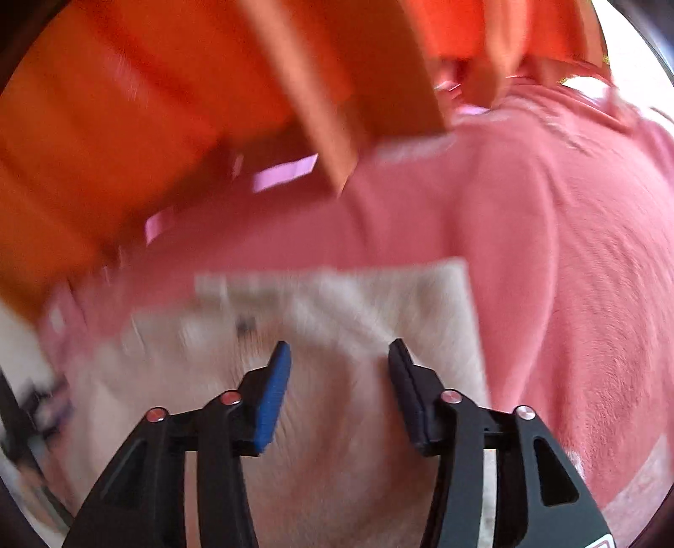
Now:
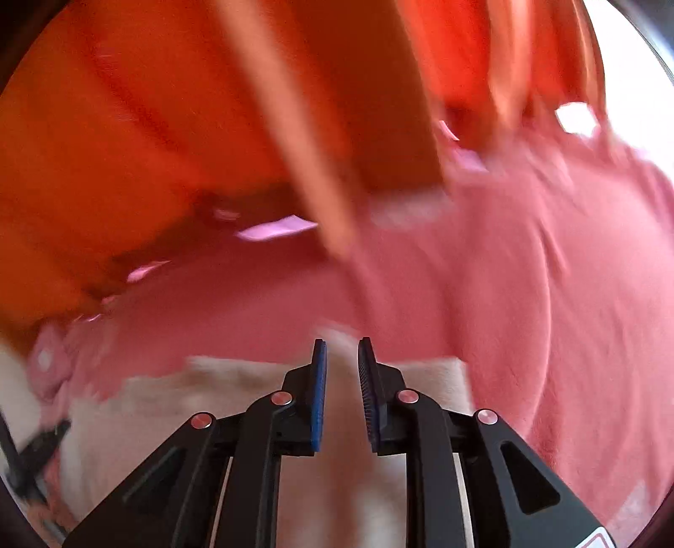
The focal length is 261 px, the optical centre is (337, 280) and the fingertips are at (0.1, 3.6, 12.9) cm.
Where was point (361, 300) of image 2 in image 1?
[362, 226]
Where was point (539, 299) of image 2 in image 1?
[546, 224]
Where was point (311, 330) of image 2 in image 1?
[314, 254]
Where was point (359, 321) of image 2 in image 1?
[360, 243]
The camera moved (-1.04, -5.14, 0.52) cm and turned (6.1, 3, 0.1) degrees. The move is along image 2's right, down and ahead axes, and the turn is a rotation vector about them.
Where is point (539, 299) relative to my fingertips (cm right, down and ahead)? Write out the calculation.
Same point in image 1: (546, 224)
Lens distortion: too large to triangulate
Depth: about 17.7 cm
Right of the camera: about 17.8 cm
Down from the camera: about 1.6 cm
Offset = (right, down, depth) - fingertips = (17.8, 1.6, 17.7) - (0.1, 3.6, 12.9) = (17.7, -2.0, 4.8) cm
Between the fingers? no
